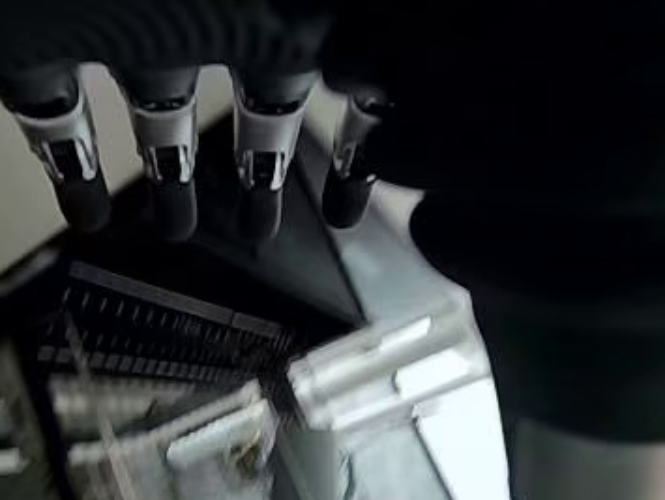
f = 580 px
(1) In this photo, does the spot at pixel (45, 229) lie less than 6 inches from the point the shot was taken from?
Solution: No.
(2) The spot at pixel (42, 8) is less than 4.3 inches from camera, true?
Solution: Yes.
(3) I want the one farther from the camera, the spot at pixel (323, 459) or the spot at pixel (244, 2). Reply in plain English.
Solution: The spot at pixel (323, 459) sits farther back.
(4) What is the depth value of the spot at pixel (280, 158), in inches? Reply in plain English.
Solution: 5.8 inches from the camera.
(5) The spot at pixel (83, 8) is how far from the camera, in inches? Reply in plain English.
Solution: It's about 3.0 inches away.
